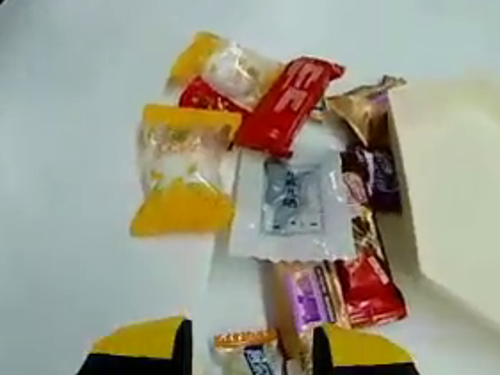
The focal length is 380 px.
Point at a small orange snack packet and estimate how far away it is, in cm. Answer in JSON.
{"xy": [182, 141], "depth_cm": 18.2}
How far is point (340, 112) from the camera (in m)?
0.23
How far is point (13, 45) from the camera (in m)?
0.24
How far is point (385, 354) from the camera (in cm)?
8.1
